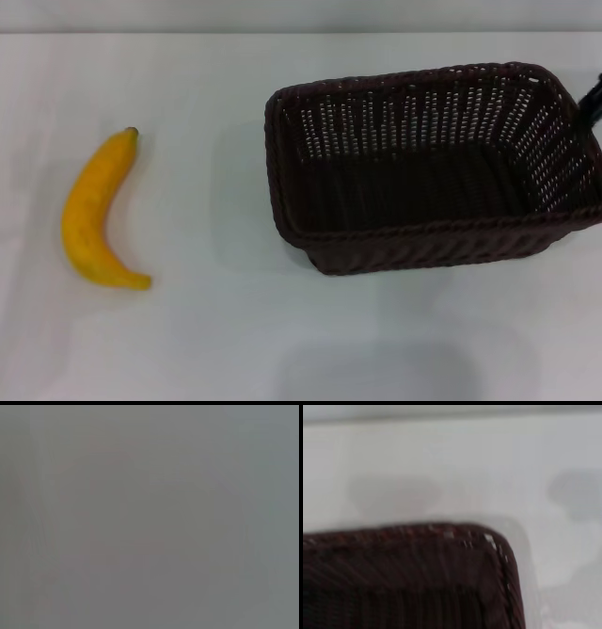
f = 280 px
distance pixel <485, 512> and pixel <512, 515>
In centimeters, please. 3.0 centimetres
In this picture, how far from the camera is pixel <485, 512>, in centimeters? 31.3 centimetres
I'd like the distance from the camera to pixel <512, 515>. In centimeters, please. 31.0 centimetres
